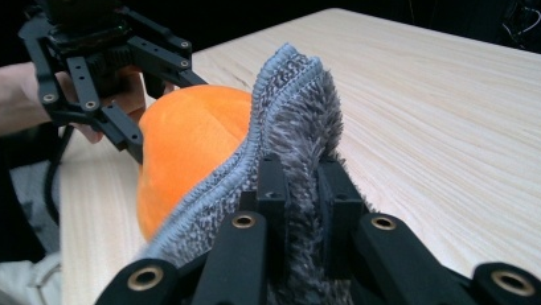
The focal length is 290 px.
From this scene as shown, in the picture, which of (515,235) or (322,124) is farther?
(515,235)

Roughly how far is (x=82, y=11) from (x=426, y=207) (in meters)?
0.290

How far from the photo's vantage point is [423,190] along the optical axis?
242 millimetres

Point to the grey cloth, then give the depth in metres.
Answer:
(289,108), 0.094 metres

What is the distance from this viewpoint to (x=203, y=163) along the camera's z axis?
12.0 cm

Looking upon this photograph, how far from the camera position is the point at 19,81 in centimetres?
27.0

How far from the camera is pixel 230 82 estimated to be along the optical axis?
1.464 feet

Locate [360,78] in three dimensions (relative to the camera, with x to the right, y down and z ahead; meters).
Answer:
(0.126, -0.103, 0.403)

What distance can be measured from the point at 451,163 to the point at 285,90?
0.231m

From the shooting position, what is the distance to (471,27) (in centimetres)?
132.0

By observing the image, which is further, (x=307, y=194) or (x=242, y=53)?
(x=242, y=53)

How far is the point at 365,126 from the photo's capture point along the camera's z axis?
0.320m

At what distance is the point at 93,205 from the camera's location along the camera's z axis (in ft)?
0.915

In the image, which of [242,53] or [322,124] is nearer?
[322,124]

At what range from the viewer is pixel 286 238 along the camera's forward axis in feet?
0.247

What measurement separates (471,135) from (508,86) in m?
0.116

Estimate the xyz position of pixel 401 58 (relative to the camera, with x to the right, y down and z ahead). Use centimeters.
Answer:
(19.7, -14.1, 43.3)

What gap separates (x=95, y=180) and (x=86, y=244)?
0.087 m
